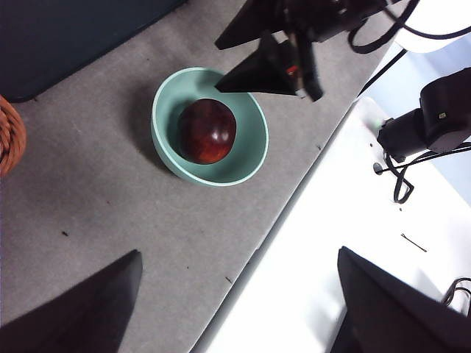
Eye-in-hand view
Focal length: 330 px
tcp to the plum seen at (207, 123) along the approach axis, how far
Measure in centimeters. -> about 20.3 centimeters
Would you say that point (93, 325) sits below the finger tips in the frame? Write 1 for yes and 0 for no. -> 1
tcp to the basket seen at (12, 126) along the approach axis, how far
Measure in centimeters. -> about 12.3 centimeters
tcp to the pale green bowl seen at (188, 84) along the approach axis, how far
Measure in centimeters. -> about 24.6 centimeters
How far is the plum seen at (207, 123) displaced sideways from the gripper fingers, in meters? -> left by 0.033 meters
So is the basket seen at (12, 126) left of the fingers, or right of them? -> left
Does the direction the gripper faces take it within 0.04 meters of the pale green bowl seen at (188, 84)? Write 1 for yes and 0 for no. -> 0
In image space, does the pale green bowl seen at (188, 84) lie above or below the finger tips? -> above
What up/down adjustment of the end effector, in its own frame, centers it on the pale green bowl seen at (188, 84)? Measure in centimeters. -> up by 4.0 centimeters
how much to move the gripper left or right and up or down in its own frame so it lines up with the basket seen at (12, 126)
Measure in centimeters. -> left by 15.8 centimeters; up by 2.3 centimeters
